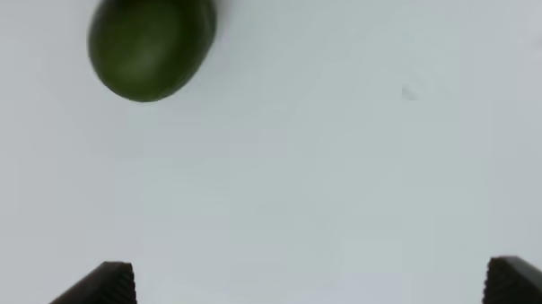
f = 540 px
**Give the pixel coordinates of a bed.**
Not found

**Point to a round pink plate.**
Not in this picture

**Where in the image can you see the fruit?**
[152, 31]

